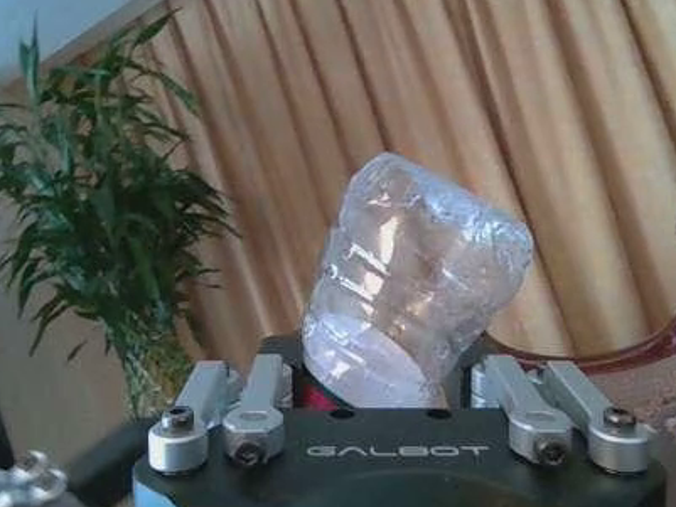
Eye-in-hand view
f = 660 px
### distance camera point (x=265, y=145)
2.55 meters

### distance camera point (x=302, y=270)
2.56 meters

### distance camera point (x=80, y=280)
2.03 meters

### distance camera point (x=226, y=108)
2.60 meters

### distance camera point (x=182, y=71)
2.68 meters

